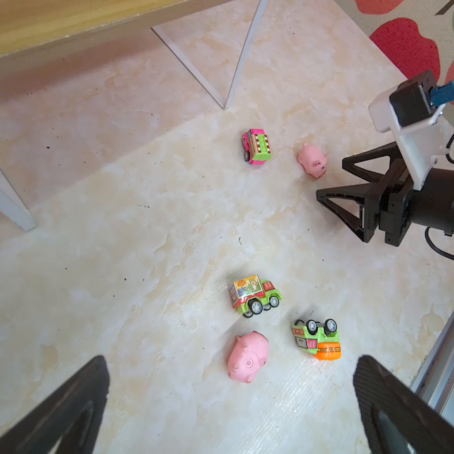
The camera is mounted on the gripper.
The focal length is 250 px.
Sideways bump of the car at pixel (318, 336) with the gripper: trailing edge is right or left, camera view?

Left

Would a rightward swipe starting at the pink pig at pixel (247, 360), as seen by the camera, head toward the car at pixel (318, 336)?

Yes

